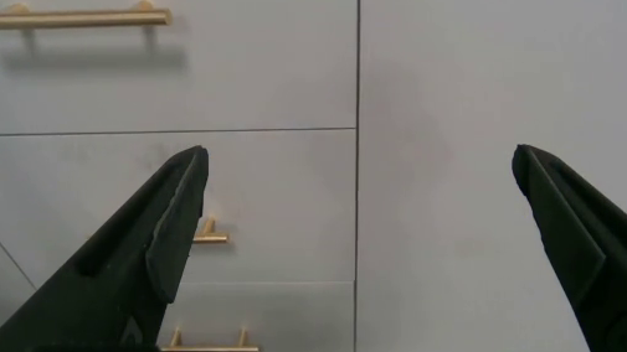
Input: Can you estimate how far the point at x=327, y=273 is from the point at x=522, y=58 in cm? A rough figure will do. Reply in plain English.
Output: Approximately 34 cm.
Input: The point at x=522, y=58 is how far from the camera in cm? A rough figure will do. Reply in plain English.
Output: The depth is 32 cm.
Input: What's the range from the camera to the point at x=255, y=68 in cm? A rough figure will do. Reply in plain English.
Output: That's 33 cm.
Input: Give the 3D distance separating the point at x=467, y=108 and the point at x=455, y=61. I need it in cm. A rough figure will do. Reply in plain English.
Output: That's roughly 5 cm.
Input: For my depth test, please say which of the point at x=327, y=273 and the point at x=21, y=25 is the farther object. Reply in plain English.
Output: I think the point at x=327, y=273.
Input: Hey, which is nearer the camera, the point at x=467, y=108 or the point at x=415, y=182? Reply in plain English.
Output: Going with the point at x=467, y=108.
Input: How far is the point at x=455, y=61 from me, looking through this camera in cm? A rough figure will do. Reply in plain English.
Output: I'd say 32 cm.
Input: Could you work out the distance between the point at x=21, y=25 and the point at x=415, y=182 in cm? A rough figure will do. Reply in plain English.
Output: Roughly 35 cm.
